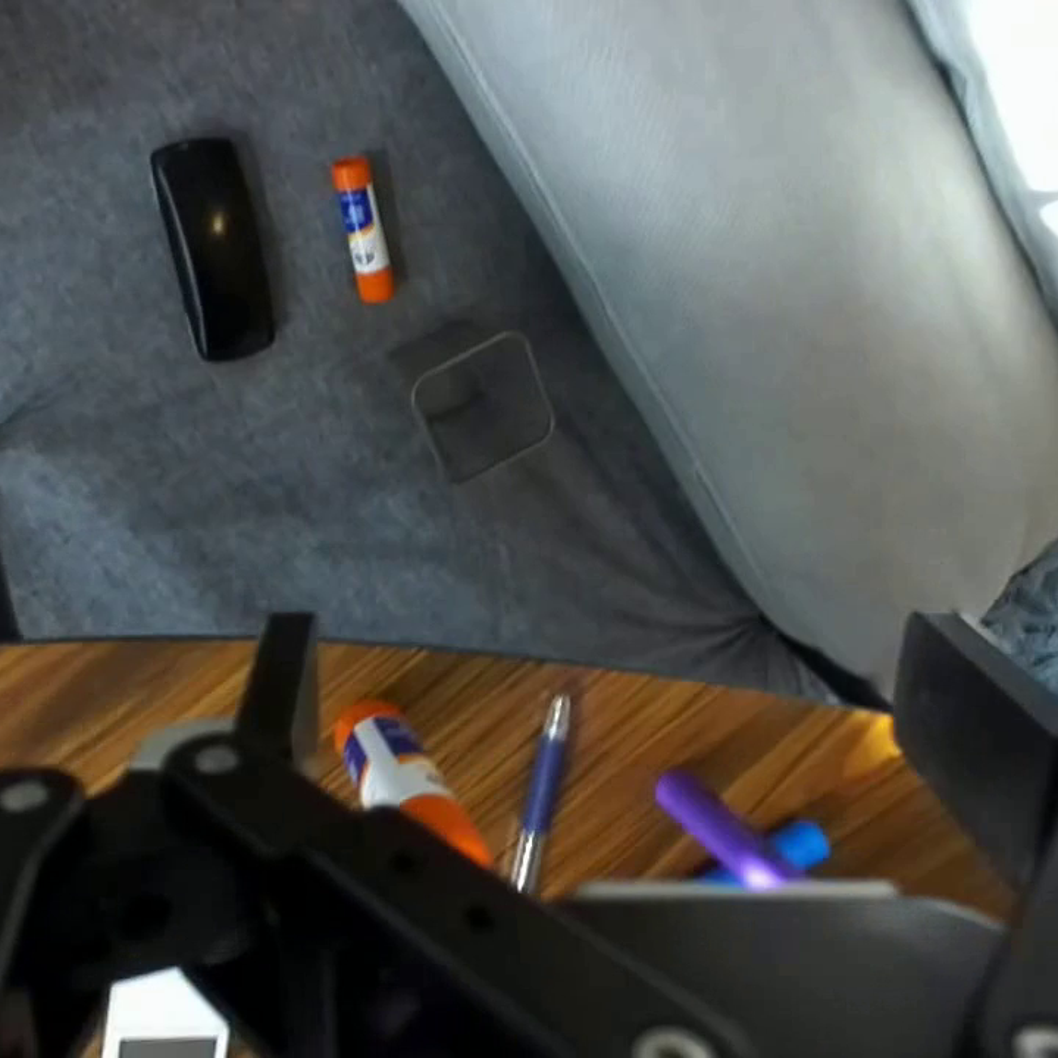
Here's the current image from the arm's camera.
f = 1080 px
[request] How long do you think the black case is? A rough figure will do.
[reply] about 156 millimeters
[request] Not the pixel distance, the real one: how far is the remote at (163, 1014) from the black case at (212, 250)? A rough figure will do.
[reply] about 535 millimeters
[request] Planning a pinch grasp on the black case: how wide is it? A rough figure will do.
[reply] about 64 millimeters
